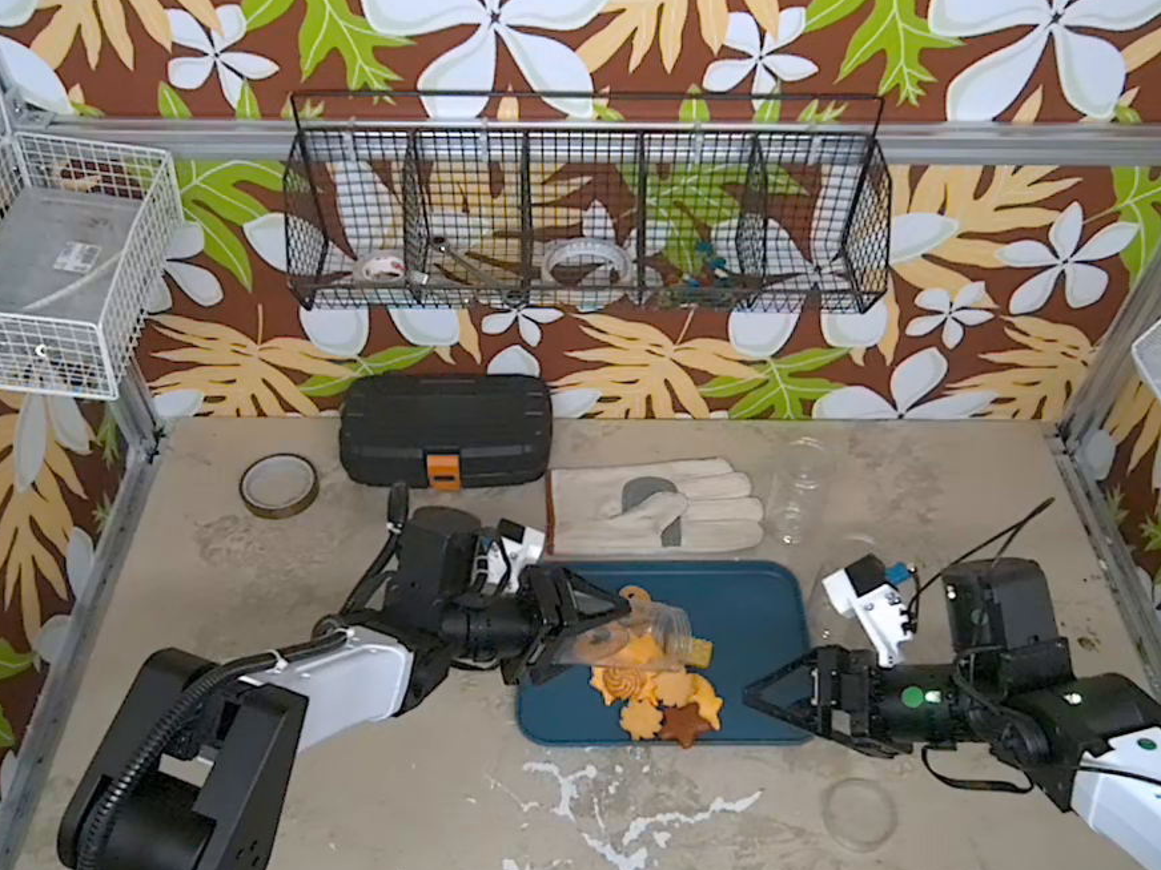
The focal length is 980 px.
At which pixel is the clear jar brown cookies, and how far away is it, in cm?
(798, 502), 111.5 cm
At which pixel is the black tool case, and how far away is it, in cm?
(432, 433), 115.6 cm
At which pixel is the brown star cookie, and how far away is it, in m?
(681, 723), 0.954 m
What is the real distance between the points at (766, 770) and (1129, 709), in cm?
40.9
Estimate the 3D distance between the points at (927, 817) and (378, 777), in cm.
51.9
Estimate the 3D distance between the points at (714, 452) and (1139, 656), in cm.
51.4
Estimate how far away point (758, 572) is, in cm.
109.4
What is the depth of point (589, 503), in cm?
115.0
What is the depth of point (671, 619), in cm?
90.2
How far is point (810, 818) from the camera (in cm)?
91.9
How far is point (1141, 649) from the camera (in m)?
1.057
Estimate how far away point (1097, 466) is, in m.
1.255
